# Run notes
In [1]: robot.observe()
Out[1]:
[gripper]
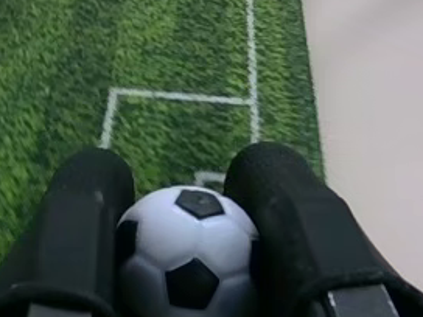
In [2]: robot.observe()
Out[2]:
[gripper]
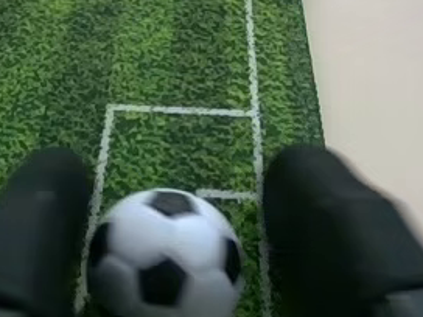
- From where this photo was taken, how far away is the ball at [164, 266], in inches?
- 3.5 inches
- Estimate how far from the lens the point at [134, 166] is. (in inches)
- 4.6 inches
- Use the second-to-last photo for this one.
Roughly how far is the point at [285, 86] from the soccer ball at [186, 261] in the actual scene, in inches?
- 2.8 inches
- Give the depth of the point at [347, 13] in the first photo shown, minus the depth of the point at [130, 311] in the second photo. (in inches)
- 2.7 inches
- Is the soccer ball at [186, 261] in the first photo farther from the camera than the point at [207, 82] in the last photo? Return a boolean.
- false
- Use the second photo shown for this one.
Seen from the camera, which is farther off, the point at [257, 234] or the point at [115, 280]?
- the point at [257, 234]
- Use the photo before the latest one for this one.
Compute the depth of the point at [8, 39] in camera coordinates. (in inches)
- 5.6 inches
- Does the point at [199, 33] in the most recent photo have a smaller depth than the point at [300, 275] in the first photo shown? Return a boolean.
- false
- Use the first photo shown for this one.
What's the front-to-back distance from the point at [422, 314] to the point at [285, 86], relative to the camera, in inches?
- 2.8 inches
